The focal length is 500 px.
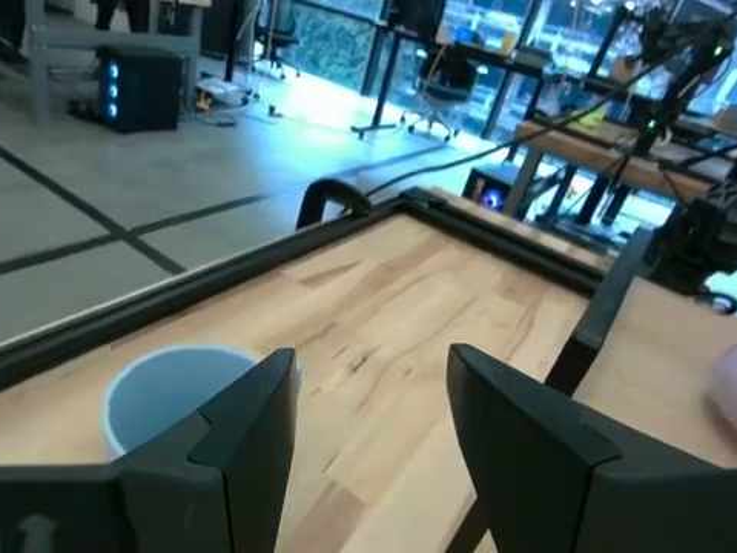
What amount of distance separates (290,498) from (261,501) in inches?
9.88

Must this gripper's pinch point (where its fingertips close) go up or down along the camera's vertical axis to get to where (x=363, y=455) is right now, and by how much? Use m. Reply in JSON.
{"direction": "down", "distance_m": 0.104}

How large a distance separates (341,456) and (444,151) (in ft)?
14.334

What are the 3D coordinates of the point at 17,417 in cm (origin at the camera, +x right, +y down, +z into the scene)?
(-21.8, 8.7, 28.7)

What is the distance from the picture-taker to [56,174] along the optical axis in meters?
2.316

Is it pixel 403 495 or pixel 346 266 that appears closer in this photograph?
pixel 403 495

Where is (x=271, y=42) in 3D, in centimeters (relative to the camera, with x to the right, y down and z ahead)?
(-97.1, -231.4, 485.2)

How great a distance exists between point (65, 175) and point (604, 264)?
8.072 ft

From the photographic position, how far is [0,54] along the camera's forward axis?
2.797 metres

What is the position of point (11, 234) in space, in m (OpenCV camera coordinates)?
(-1.389, -0.165, 1.806)

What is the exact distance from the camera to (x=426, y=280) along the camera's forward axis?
0.597 meters

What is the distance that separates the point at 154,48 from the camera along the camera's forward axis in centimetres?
304.3

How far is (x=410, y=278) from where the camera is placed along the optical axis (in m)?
0.591

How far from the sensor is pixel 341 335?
0.457 meters

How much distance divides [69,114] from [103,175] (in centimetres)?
99.0

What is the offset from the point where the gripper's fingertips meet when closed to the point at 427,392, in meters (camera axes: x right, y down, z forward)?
(0.048, 0.077, 0.312)

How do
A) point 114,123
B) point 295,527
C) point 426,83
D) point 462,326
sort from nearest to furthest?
point 295,527, point 462,326, point 114,123, point 426,83

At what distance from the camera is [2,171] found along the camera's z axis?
2.201m

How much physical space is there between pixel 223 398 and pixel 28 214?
93.20 inches

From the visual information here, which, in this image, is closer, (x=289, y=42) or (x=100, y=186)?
(x=100, y=186)

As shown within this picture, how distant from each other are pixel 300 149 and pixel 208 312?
3.375 meters

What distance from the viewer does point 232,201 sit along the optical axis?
2.582 m

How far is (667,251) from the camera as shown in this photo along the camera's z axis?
0.625m

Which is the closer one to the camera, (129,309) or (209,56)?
(129,309)

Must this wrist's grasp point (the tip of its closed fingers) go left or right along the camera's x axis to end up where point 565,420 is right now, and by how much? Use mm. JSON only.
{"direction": "right", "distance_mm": 28}

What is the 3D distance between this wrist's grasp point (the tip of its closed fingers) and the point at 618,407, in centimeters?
15.1

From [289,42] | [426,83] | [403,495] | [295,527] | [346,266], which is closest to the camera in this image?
[295,527]
